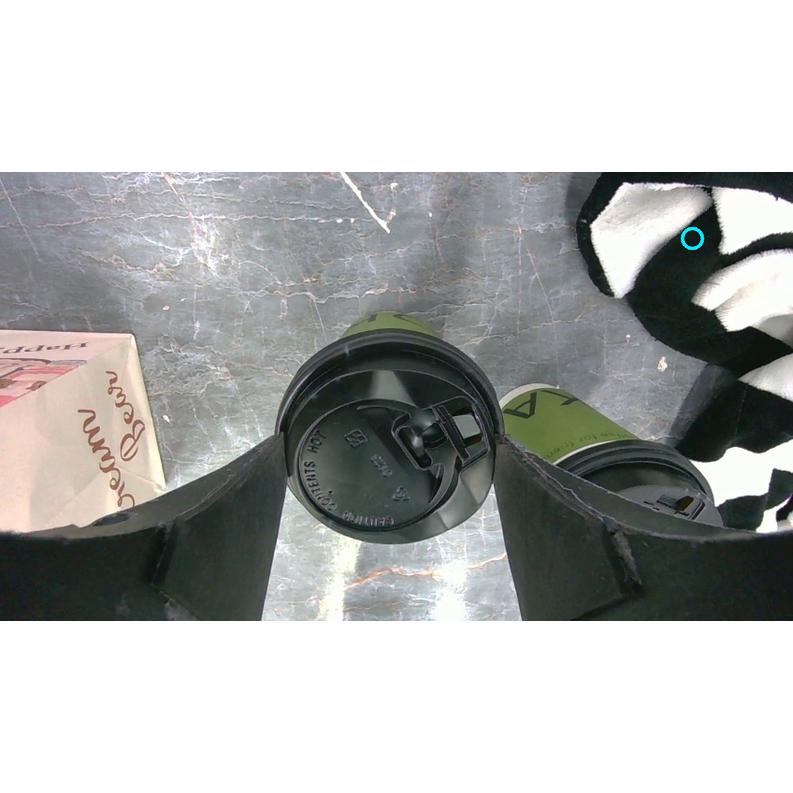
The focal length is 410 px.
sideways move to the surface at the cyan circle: 16 cm right
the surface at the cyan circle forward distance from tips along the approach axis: 11 cm
